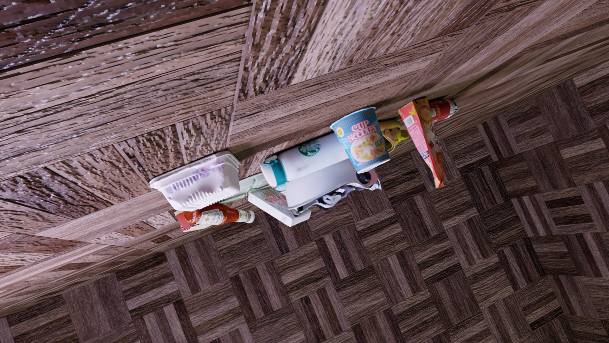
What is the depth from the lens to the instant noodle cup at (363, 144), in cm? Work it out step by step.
Edge pixels: (350, 113), (377, 166)
True span parallel to the image plane ≈ 11.7 cm
Span in pixels = √((377 - 350)² + (166 - 113)²) = 59 px
Focal length ≈ 440 px
Distance from the camera = focal length · true span / span in pixels = 440 · 11.7 / 59 = 87.3 cm
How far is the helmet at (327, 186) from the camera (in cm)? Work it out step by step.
Edge pixels: (287, 203), (375, 169)
True span parallel to the image plane ≈ 23.3 cm
Span in pixels = √((375 - 287)² + (203 - 169)²) = 94 px
Distance from the camera = focal length · true span / span in pixels = 440 · 23.3 / 94 = 109.1 cm
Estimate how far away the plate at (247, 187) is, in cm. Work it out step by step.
Edge pixels: (219, 203), (266, 180)
True span parallel to the image plane ≈ 14.3 cm
Span in pixels = √((266 - 219)² + (203 - 180)²) = 52 px
Distance from the camera = focal length · true span / span in pixels = 440 · 14.3 / 52 = 121.0 cm
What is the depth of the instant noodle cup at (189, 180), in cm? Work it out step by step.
Edge pixels: (162, 193), (240, 162)
True span parallel to the image plane ≈ 14.6 cm
Span in pixels = √((240 - 162)² + (193 - 162)²) = 84 px
Distance from the camera = focal length · true span / span in pixels = 440 · 14.6 / 84 = 76.5 cm
